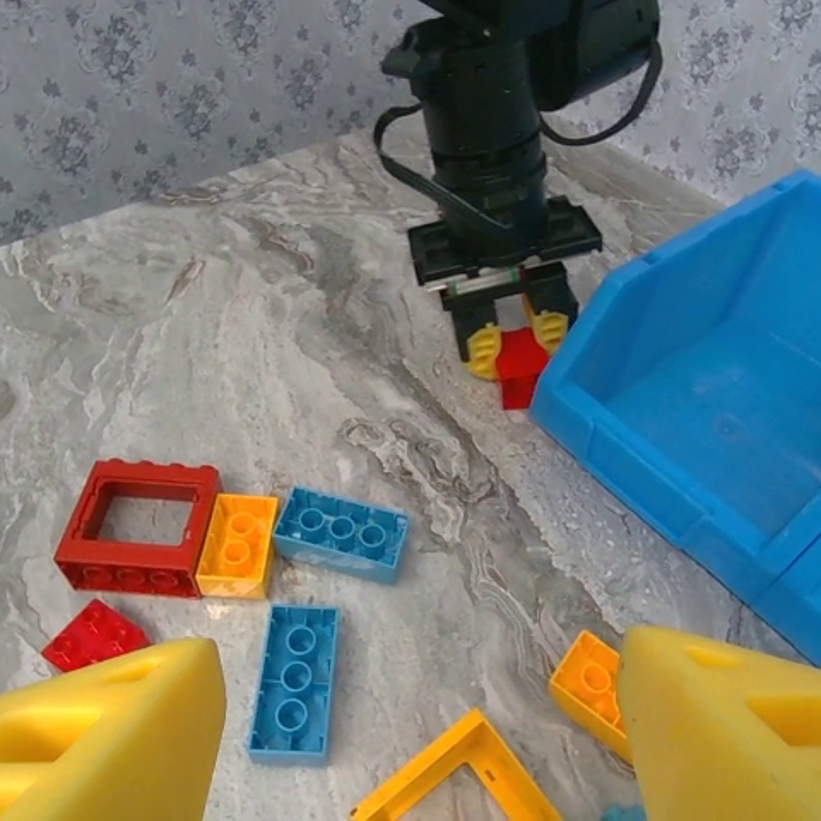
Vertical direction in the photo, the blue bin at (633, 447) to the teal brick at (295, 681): down.
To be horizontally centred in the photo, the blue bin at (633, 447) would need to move left.
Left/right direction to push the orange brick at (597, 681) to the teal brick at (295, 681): left.
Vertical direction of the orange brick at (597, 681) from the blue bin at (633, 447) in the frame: down
